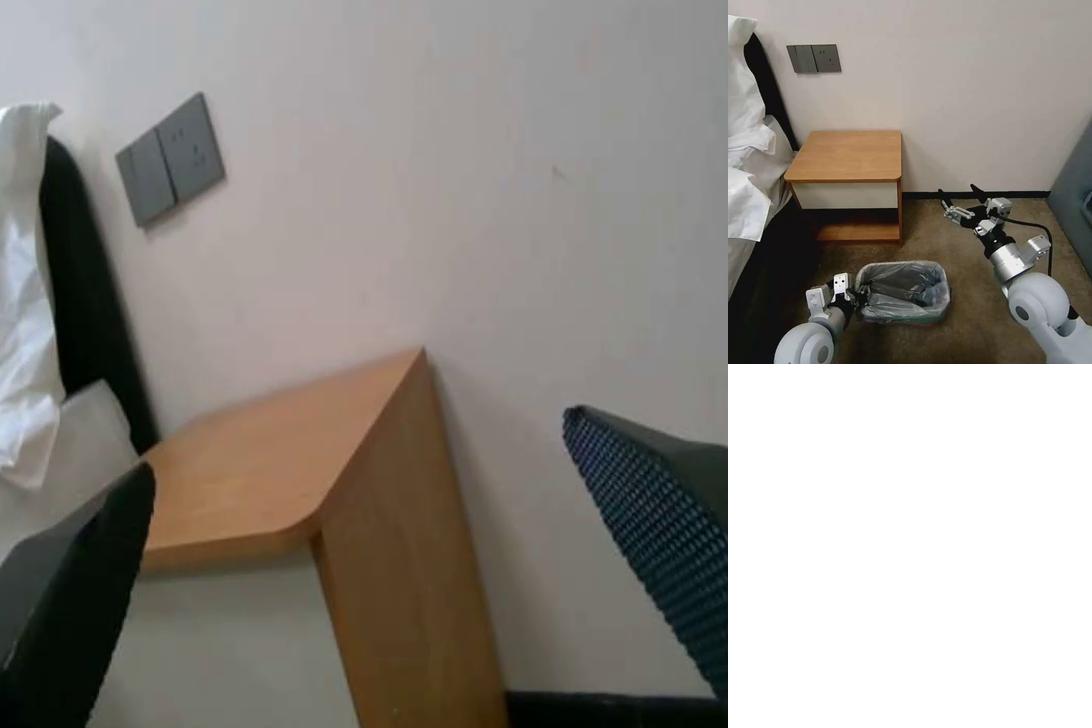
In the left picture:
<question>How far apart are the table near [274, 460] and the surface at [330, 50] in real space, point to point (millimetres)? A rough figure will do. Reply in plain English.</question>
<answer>My estimate is 377 mm.</answer>
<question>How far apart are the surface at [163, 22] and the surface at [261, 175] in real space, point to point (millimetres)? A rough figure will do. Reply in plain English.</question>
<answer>My estimate is 208 mm.</answer>
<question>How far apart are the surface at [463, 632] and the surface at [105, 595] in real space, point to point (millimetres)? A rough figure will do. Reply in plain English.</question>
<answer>My estimate is 583 mm.</answer>
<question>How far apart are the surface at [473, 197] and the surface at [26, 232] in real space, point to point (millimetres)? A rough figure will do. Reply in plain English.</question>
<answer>My estimate is 627 mm.</answer>
